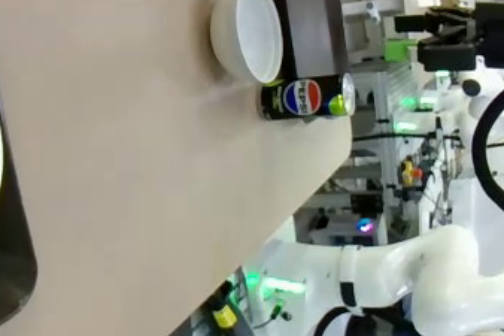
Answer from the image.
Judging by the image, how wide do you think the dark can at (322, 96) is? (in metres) 0.048
